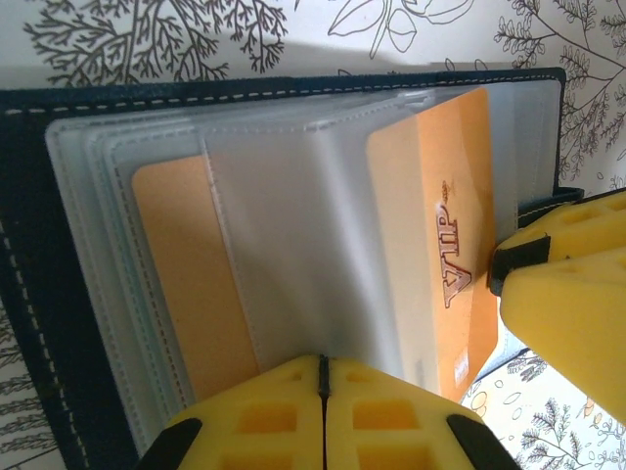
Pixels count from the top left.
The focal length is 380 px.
### What's the planar correction from the current tool axis to the card holder near (29, 294) (meters)?
left: 0.051 metres, then up: 0.034 metres

### What's the planar correction from the current tool axis to the orange VIP card near (445, 245) (meters)?
right: 0.031 metres, then up: 0.027 metres

### How much does the wrist need to advance for the fingertips to be even with the orange VIP card near (445, 245) (meters)?
0.017 metres

